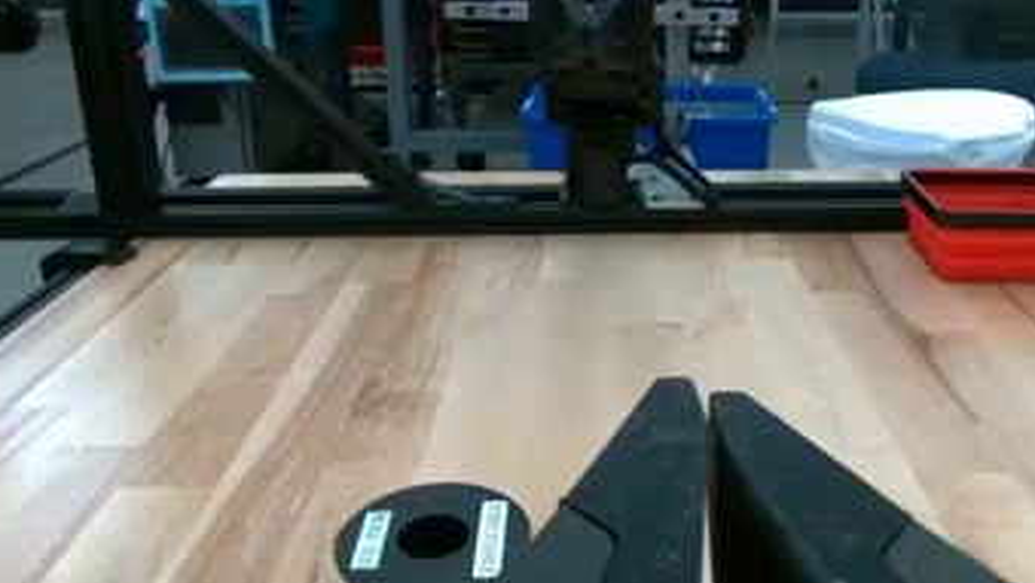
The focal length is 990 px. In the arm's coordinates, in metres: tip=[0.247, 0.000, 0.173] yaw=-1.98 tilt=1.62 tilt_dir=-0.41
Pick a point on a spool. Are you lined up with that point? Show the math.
Spool: at (435, 541)
Where the gripper would land if lowered vertically: below the image
Offset right in the image ≈ -0.076 m
Offset up in the image ≈ 0.203 m
Image right, in the arm's axes = (cos(yaw), sin(yaw)) = (cos(-1.98), sin(-1.98)) = (-0.398, -0.917)
Image up, in the arm's axes = (-sin(yaw), cos(yaw)) = (0.917, -0.398)
Move = offset right × image right + offset up × image up = -0.076 × (-0.398, -0.917) + 0.203 × (0.917, -0.398) = (0.216, -0.011) m
Goal = tip + move = (0.247, 0.000) + (0.216, -0.011) = (0.463, -0.011) m
Length of the move = √(0.216² + (-0.011)²) = 0.216 m
Lined up (within 0.02 m)? 0.216 ≥ 0.02, so no
